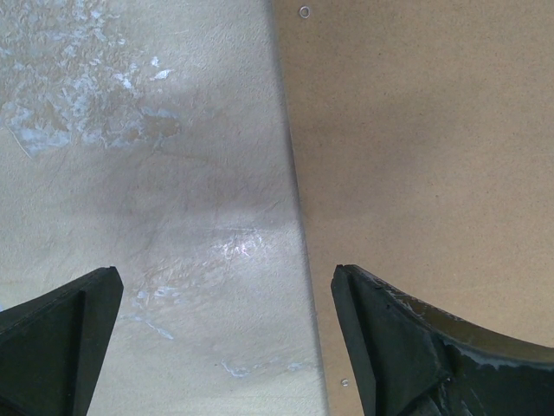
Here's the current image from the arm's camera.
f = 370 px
Operator: Could you work out the distance between point (225, 297) and point (401, 361)? Answer in mm.
Robot: The real-world distance between point (225, 297) and point (401, 361) is approximately 114mm.
Operator: So is point (398, 151) further from the camera than 94mm, would you say?
Robot: Yes.
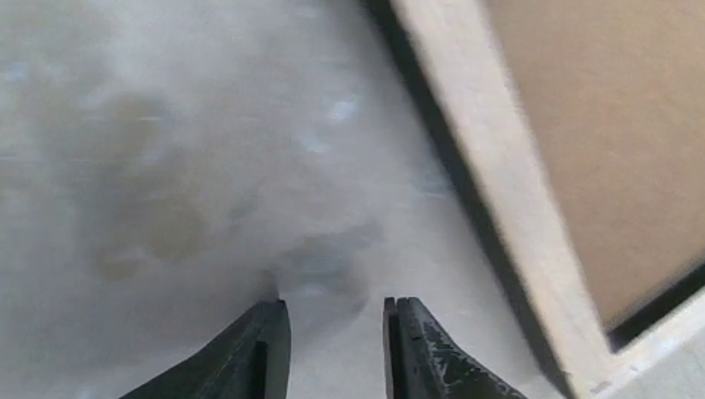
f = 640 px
Operator: Could you work out the distance between point (566, 11) and point (390, 99)? Answer in mm.
Robot: The real-world distance between point (566, 11) and point (390, 99) is approximately 44mm.
Operator: So is point (79, 144) further from the camera than 70mm, would you say?
Robot: Yes.
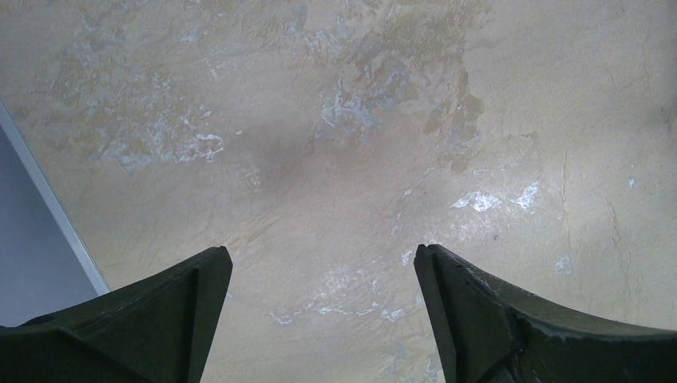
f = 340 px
Operator: Could you work out the distance between point (290, 133) and point (195, 167)? Answer in mm.
Robot: The real-world distance between point (290, 133) and point (195, 167) is approximately 71mm.
Operator: So is point (67, 30) further from the camera than 120mm, would you say?
Robot: Yes.
